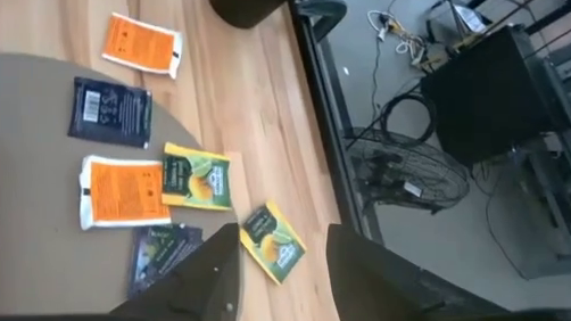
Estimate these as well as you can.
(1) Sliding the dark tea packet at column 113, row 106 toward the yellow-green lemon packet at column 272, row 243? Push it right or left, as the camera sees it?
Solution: right
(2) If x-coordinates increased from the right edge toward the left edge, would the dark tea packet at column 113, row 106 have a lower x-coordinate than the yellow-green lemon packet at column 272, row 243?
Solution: no
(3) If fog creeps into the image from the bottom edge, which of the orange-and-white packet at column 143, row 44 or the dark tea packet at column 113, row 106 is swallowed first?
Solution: the dark tea packet
